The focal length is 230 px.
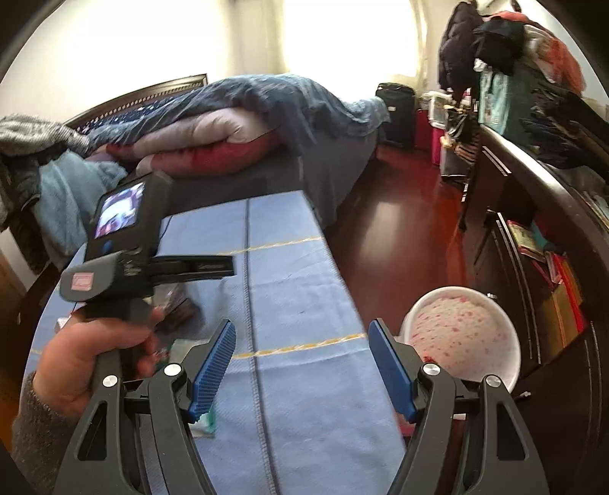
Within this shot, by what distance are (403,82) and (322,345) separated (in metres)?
2.975

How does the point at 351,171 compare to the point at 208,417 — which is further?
the point at 351,171

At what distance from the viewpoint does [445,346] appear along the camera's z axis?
0.419 metres

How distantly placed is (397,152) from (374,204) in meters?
1.232

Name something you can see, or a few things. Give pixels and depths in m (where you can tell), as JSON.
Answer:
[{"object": "small teal packet", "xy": [206, 423], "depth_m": 0.154}, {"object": "dark wooden cabinet", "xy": [533, 213]}]

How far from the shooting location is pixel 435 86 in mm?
1760

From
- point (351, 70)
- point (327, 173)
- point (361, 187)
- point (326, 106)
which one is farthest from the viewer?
point (351, 70)

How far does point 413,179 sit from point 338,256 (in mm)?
1144

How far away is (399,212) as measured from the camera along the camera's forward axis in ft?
4.203

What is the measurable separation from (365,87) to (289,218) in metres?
2.790

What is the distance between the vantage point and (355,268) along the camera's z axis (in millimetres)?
980

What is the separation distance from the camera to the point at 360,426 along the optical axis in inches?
5.87

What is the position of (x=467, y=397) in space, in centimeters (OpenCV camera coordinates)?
(6.1, 4.9, 5.8)

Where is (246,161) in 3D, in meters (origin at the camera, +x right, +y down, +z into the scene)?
(-0.122, -0.227, 0.485)

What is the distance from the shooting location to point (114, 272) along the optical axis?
0.345 ft

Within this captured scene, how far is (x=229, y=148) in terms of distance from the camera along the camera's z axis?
1.477 ft

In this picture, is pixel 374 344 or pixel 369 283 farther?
pixel 369 283

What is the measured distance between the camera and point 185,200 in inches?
24.49
